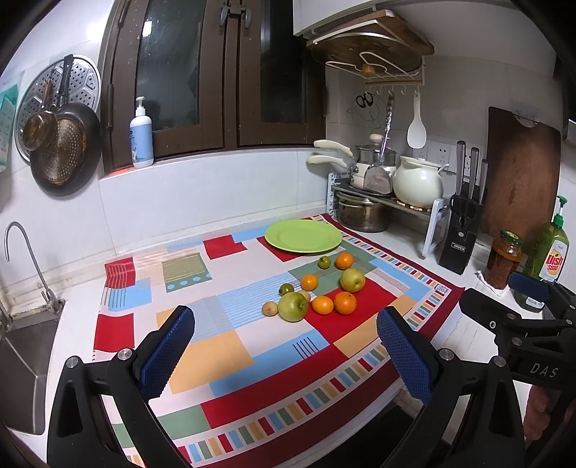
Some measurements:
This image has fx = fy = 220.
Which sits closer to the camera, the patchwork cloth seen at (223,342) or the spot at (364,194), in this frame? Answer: the patchwork cloth seen at (223,342)
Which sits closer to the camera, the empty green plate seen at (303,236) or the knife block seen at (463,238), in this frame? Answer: the knife block
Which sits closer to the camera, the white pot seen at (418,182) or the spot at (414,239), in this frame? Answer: the white pot seen at (418,182)
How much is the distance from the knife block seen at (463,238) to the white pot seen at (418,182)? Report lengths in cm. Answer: approximately 19.1 centimetres
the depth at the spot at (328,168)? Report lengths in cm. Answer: approximately 77.0 centimetres
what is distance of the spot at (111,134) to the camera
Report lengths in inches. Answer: approximately 15.8 inches
